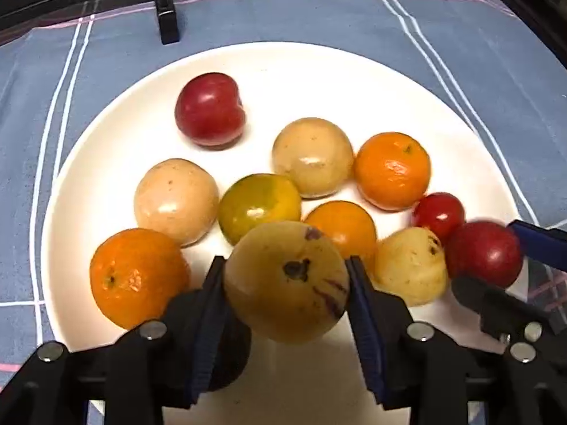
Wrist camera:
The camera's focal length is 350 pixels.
Suppose a person claims the red fruit at (210, 114) is closer to the lens than the orange fruit at (140, 269). Is that person right or wrong?
(A) wrong (B) right
-> A
With fake shallow focus locked on the nearest part of the scene, which of the red fruit at (210, 114) or the orange fruit at (140, 269) would look crisper?
(A) the red fruit (B) the orange fruit
-> B
Interpolating halfway from the pale round fruit at (312, 150) toward the red fruit at (210, 114), is the new point to the left or right of where you started?
(A) left (B) right
-> A
If the photo were rotated 180 degrees, which side of the pale round fruit at (312, 150) would the orange fruit at (140, 269) be on, right or left?
(A) left (B) right
-> B
If this picture were rotated 90 degrees counterclockwise, which of the pale round fruit at (312, 150) or the orange fruit at (140, 269) would be further left?
(A) the orange fruit (B) the pale round fruit
-> B
